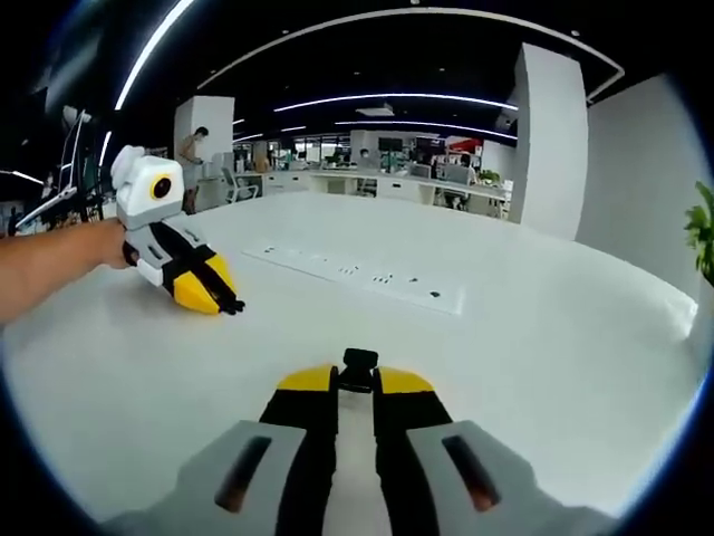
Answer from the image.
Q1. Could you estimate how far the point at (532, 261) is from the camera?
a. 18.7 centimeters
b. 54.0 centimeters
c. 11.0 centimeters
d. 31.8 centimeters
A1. d.

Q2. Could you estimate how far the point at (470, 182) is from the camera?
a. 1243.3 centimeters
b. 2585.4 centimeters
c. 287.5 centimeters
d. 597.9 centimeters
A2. c.

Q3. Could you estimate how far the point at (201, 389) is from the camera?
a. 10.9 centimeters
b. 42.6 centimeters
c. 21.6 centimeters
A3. a.

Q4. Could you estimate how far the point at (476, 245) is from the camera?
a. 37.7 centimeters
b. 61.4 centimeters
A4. a.

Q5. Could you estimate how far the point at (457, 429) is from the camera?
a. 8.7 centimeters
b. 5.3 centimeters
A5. b.

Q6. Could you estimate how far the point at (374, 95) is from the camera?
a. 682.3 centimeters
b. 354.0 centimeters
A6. b.

